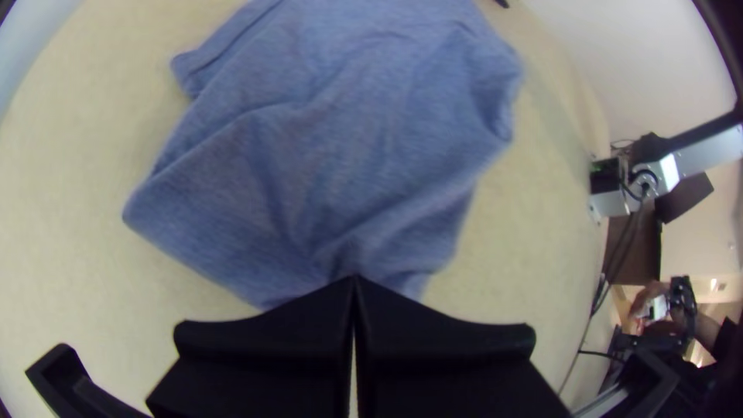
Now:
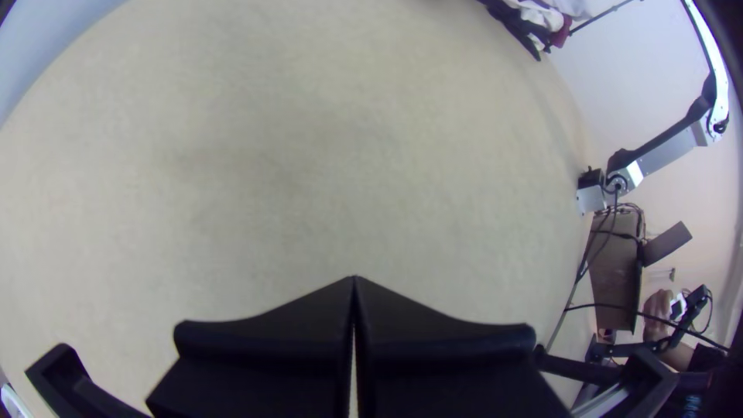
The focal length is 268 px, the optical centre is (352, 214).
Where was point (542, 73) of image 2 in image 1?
[517, 21]
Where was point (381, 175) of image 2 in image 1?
hidden
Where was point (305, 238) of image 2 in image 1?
out of view
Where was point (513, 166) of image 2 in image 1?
[494, 254]
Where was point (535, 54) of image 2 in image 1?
[501, 1]
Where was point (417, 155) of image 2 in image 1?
hidden
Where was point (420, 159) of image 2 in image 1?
hidden
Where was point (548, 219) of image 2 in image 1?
[552, 284]
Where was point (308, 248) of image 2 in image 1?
out of view
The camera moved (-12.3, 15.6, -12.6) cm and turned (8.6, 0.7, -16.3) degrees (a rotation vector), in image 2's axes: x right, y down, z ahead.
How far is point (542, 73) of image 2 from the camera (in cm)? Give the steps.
Match in image 1: (517, 21)
Lens distortion: too large to triangulate
Depth ≈ 41.5 cm
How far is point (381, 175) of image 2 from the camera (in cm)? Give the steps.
Match in image 1: hidden, so can't triangulate
Depth ≈ 23.6 cm
